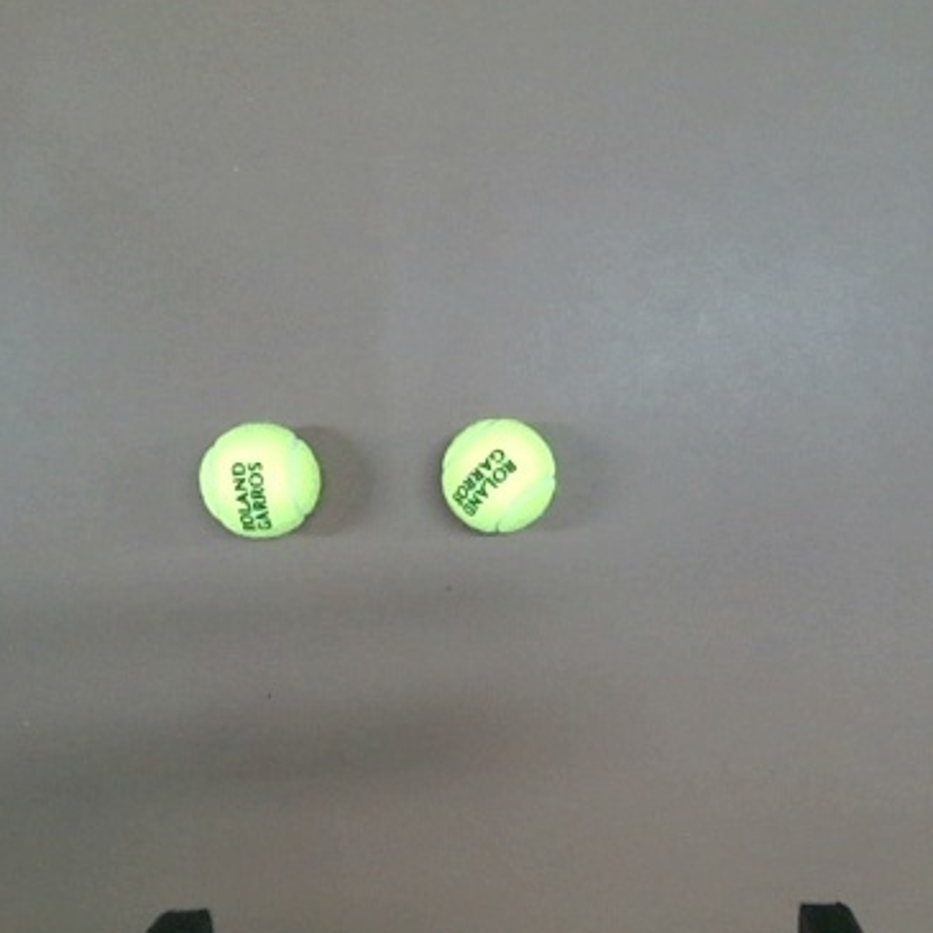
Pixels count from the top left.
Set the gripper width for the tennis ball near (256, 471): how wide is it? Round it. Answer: 0.06 metres
